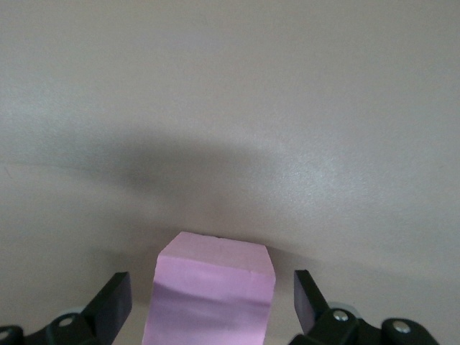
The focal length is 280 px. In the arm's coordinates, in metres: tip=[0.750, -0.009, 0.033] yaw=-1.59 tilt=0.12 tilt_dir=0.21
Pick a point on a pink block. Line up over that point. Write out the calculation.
Pink block: at (210, 297)
Spot straight below the gripper: (213, 274)
Gap right in the picture ≈ 0.000 m
Gap up in the picture ≈ -0.006 m
Picture right, in the arm's axes = (cos(yaw), sin(yaw)) = (cos(-1.59), sin(-1.59)) = (-0.019, -1.000)
Picture up, in the arm's axes = (-sin(yaw), cos(yaw)) = (1.000, -0.019)
Move = gap right * picture right + gap up * picture up = 0.000 * (-0.019, -1.000) + (-0.006) * (1.000, -0.019) = (-0.006, 0.000) m
Goal = tip + move = (0.750, -0.009) + (-0.006, 0.000) = (0.744, -0.009) m
Length of the move = sqrt((-0.006)^2 + 0.000^2) = 0.006 m
Lined up already (within 0.02 m)? 0.006 < 0.02, so yes
